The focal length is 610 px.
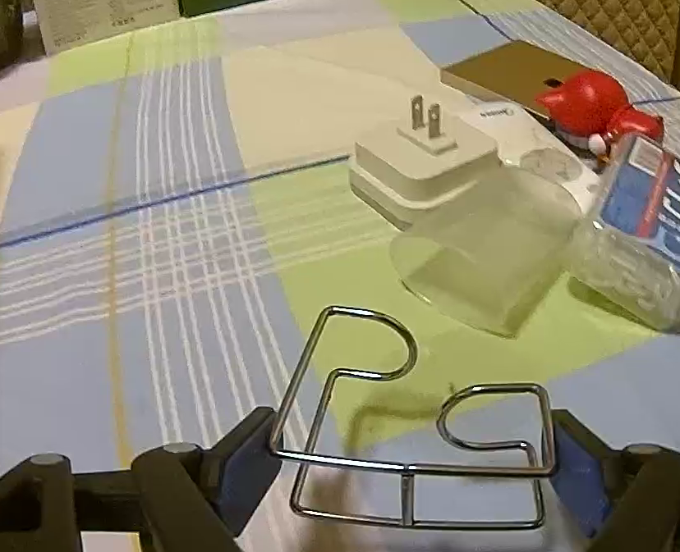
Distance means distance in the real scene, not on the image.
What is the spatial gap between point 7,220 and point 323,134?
190 millimetres

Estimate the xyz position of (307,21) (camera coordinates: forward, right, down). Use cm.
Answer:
(48.3, -3.1, -21.2)

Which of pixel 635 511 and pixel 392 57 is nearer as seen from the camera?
pixel 635 511

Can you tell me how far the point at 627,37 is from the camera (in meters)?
0.772

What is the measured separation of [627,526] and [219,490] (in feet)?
0.223

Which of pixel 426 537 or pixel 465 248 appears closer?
pixel 426 537

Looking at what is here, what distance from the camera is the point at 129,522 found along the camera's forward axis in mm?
94

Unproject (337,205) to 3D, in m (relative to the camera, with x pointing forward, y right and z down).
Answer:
(0.299, -0.001, -0.034)

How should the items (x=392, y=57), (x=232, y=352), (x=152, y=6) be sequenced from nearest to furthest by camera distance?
(x=232, y=352) < (x=392, y=57) < (x=152, y=6)

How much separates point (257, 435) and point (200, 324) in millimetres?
125

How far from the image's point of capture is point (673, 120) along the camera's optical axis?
0.348 m

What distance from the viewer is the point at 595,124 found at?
0.985ft

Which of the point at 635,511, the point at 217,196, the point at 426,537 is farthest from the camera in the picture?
the point at 217,196

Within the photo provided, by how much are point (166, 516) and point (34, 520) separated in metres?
0.026

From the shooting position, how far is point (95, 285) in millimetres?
268

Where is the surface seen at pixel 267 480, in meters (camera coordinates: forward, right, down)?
(0.131, -0.017, 0.045)

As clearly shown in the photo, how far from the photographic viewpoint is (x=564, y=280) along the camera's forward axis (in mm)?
247

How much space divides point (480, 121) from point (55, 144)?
10.54 inches

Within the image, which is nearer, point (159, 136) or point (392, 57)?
point (159, 136)

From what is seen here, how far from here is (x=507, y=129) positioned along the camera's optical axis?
31.6 cm

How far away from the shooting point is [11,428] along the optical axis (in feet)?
0.692

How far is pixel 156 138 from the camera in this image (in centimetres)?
35.8

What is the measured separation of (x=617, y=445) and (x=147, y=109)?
344 millimetres
